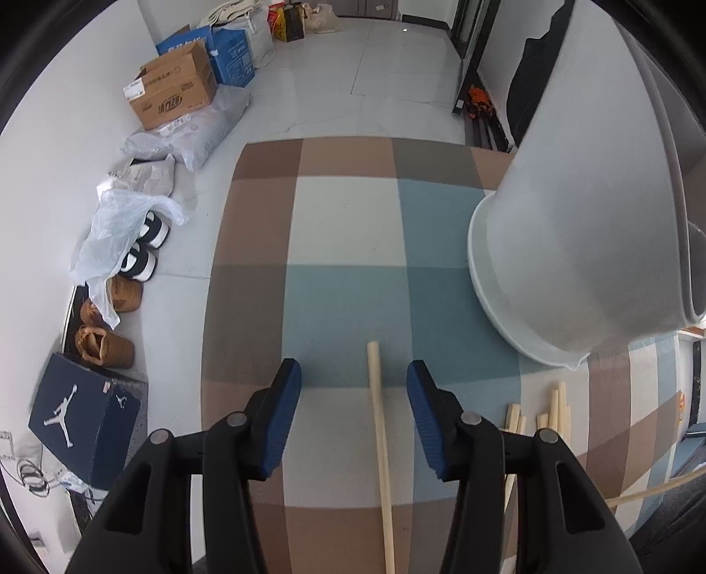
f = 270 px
| the loose stick at (380, 441) → the spot at (375, 271) length (centimetres) | 8.4 |
| the bench at (344, 220) → the spot at (236, 365) length (centimetres) | 9.6 |
| the spot at (223, 445) → the spot at (402, 113) length (centimetres) | 99.3 |
| the spot at (559, 285) → the spot at (277, 383) length (centimetres) | 10.8 |
| the bench at (344, 220) or the loose stick at (380, 441) farther away | bench |
